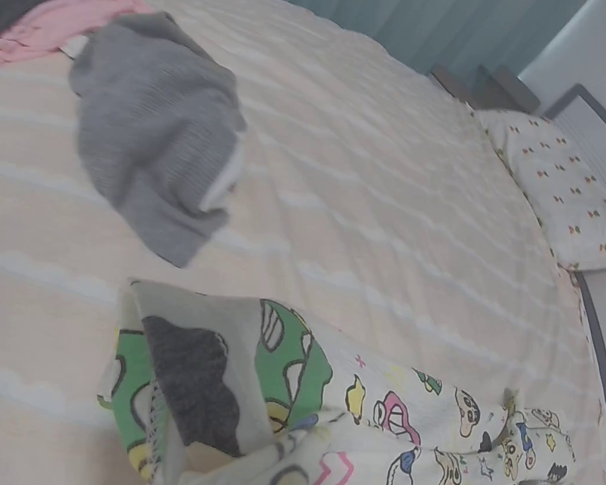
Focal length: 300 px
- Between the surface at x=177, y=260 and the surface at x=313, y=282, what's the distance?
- Approx. 10.8 cm
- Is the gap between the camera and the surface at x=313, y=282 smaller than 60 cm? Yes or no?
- Yes
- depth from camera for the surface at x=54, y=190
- Approx. 18.3 cm
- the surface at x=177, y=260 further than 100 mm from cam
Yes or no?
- Yes
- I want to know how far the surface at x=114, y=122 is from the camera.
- Approx. 16.8 cm
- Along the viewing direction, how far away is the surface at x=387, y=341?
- Approx. 26.0 cm
